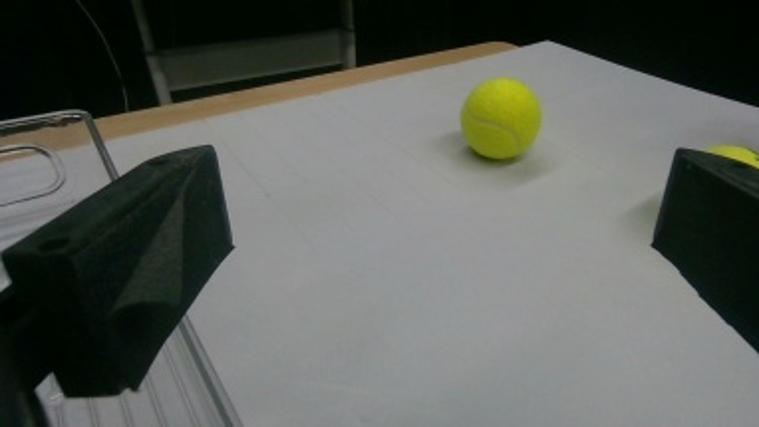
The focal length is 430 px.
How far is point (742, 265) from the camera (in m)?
0.071
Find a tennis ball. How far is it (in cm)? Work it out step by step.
Position in the image: (501, 108)
Opposite edges: (461, 118), (541, 118)
Size in pixels = 541 - 461 = 80 px
True size ≈ 6.4 cm
Distance = focal length · true size / size in pixels = 430 · 6.4 / 80 = 34.4 cm
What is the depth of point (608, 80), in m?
0.558
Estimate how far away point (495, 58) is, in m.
0.606
